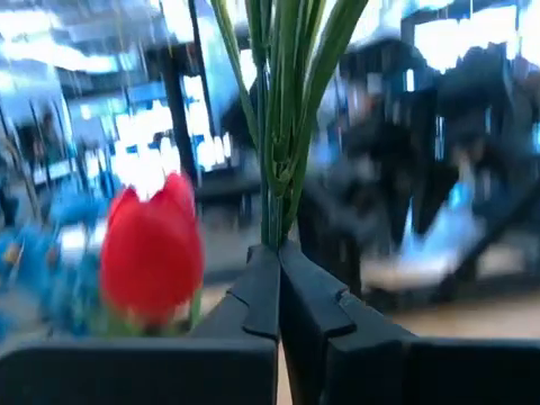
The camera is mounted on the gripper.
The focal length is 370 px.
Comparing the spot at (x=522, y=279) with the spot at (x=227, y=307), the object at greater depth is the spot at (x=522, y=279).
Comparing the spot at (x=478, y=327) with the spot at (x=376, y=317), the object at greater depth is the spot at (x=478, y=327).
Comparing the spot at (x=207, y=362) with the spot at (x=254, y=312), the object at greater depth is the spot at (x=254, y=312).
Going straight from the spot at (x=254, y=312) to the spot at (x=227, y=307) covers 0.5 centimetres.
The distance from the spot at (x=376, y=317) to the spot at (x=522, y=279) is 67.2 centimetres.
Measured in 3D, the distance from the spot at (x=369, y=289) to the spot at (x=478, y=327) is 16.0 centimetres.
Seen from the camera, the spot at (x=369, y=289) lies at a depth of 62.1 centimetres.
